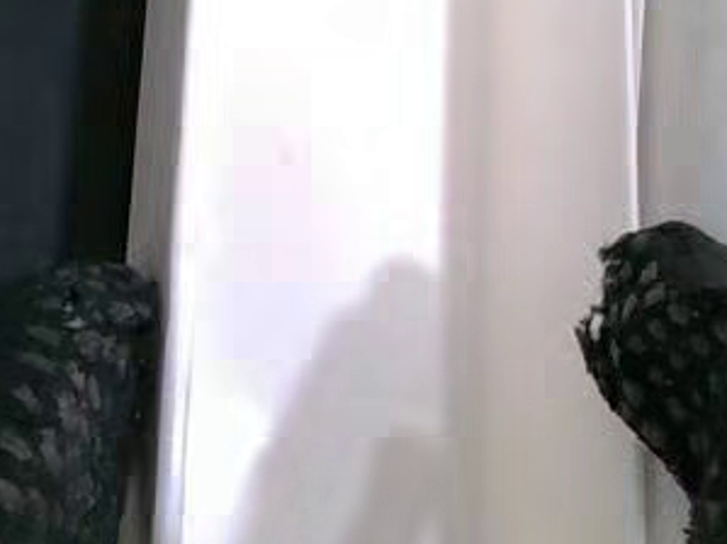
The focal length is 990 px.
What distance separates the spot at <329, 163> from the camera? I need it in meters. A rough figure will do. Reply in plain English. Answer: Along the camera's viewing axis, the spot at <329, 163> is 0.13 m out.
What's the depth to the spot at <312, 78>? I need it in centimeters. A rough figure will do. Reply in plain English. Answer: Along the camera's viewing axis, the spot at <312, 78> is 13 cm out.
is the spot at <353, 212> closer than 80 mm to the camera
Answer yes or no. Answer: No.
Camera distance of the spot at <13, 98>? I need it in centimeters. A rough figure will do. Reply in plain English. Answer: The spot at <13, 98> appears at a camera distance of 12 cm.
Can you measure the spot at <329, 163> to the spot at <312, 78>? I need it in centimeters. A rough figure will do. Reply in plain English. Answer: The segment joining the spot at <329, 163> and the spot at <312, 78> has a length of 1 cm.
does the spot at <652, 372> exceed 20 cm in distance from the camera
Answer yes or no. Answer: No.
